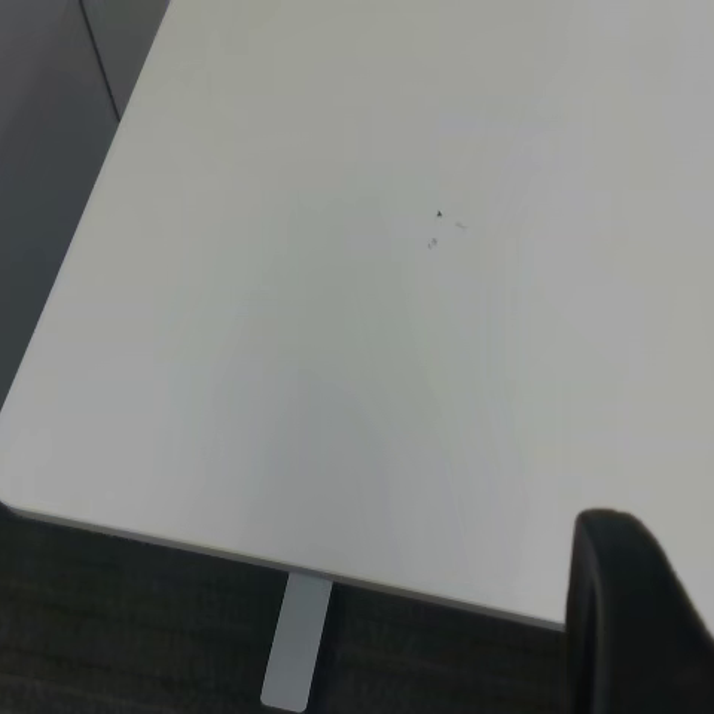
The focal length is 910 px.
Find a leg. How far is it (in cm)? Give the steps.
Position in the image: (292, 661)
Edge pixels: (274, 637), (316, 646)
Size in the image = √((316 - 274)² + (646 - 637)²) = 43 px
Physical size ≈ 6.5 cm
Depth = focal length · physical size / size in the image = 910 · 6.5 / 43 = 137.6 cm
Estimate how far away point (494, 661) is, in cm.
136.9
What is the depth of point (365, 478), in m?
0.498
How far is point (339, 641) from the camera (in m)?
1.385
